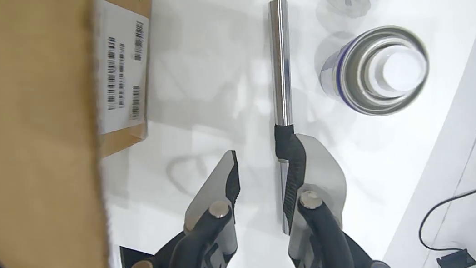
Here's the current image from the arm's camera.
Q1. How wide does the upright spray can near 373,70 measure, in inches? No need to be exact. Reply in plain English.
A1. Edge to edge, the upright spray can near 373,70 spans 2 in.

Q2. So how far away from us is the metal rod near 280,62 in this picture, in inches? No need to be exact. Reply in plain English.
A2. In camera coordinates, the metal rod near 280,62 has a depth of 8 in.

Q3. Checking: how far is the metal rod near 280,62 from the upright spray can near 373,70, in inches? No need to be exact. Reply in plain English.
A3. Straight-line distance, the metal rod near 280,62 to the upright spray can near 373,70: 4 in.

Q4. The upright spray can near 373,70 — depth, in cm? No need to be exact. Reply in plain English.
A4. The range from the camera to the upright spray can near 373,70 is 10 cm.

